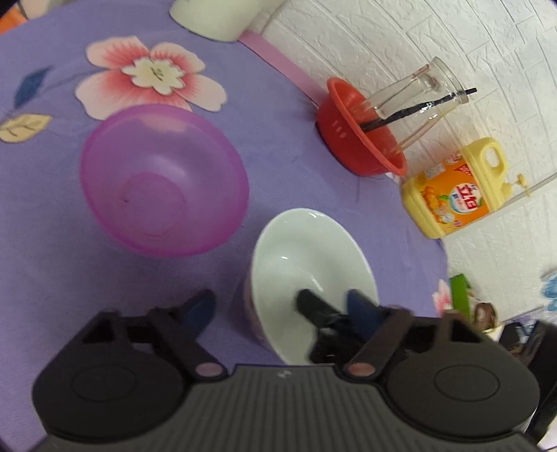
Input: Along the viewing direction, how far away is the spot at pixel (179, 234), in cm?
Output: Maybe 14.8 cm.
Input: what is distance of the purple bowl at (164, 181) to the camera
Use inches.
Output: Around 6.5 in.
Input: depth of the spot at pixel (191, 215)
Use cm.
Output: 16.0 cm from the camera.
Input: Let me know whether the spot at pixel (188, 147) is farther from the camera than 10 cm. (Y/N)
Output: Y
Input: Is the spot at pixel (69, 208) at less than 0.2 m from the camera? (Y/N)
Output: Y
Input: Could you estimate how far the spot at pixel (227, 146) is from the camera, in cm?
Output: The depth is 16.1 cm.
